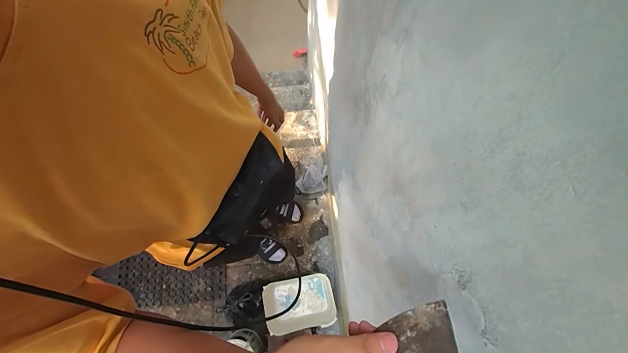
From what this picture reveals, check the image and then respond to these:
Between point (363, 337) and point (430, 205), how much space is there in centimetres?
14.2

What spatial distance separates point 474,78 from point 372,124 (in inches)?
11.02

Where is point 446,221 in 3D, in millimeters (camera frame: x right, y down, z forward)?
(121, 41, 254)

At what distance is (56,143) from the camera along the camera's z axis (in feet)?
0.596

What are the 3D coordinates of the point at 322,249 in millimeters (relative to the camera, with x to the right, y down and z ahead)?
(44, 373, 1420)

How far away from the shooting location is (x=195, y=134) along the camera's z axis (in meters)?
0.281

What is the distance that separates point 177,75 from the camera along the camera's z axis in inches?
9.60

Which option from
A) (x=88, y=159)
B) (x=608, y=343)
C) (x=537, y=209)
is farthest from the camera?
(x=88, y=159)

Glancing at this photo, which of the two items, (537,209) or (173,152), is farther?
(173,152)

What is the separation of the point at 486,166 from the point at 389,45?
241mm

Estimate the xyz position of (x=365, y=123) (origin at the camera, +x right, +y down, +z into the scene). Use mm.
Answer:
(99, -103, 530)

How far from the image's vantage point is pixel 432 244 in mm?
289

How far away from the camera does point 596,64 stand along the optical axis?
0.117m

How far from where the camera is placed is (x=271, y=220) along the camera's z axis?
1439mm

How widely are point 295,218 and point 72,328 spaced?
118.5 cm

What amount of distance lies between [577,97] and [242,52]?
0.492 m

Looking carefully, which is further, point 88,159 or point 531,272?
point 88,159

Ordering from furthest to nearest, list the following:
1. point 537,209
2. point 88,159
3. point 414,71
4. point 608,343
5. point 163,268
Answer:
point 163,268
point 414,71
point 88,159
point 537,209
point 608,343

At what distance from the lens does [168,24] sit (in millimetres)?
221

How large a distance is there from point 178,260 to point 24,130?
40.4 cm

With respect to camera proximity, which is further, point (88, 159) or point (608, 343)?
point (88, 159)

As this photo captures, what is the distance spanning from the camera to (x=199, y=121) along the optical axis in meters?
0.281

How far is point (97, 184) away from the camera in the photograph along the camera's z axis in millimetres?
221
